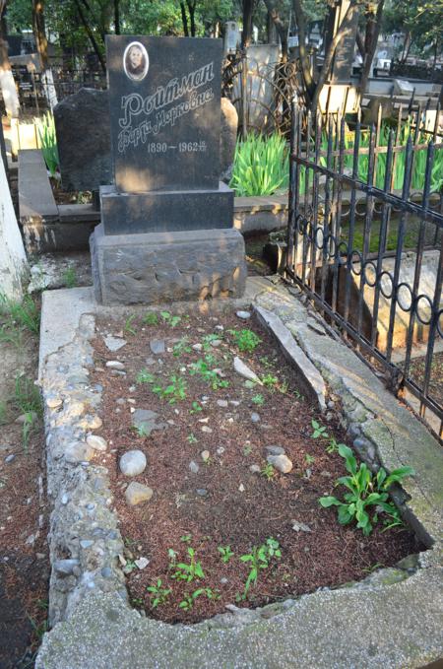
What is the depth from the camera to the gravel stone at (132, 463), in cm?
263.9
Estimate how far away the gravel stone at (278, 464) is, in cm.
269.5
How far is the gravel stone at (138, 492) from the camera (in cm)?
248.0
